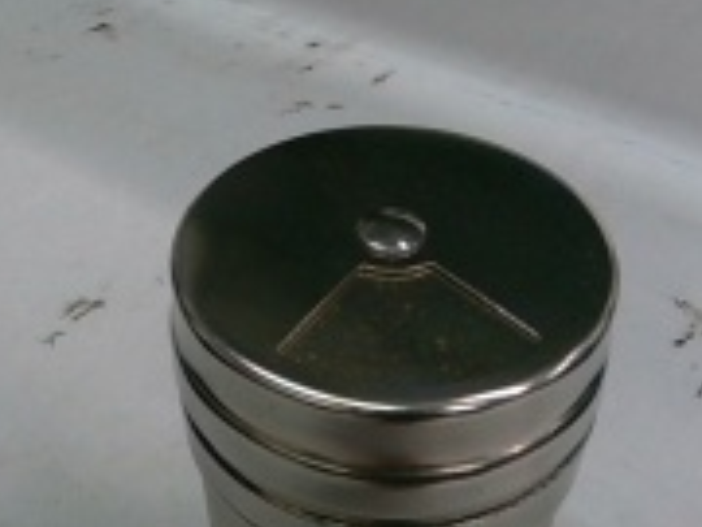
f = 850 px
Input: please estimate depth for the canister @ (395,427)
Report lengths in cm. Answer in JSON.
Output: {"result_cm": 6.5}
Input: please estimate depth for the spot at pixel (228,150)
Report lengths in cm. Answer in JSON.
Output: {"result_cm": 23.3}
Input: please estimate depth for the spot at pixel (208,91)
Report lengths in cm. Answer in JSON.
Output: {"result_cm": 25.8}
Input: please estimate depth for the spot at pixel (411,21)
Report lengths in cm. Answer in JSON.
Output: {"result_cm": 29.7}
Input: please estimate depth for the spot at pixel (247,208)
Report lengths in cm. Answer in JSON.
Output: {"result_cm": 8.1}
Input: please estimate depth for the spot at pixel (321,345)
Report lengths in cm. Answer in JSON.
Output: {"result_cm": 6.8}
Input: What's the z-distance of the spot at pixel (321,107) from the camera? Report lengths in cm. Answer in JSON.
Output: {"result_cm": 25.0}
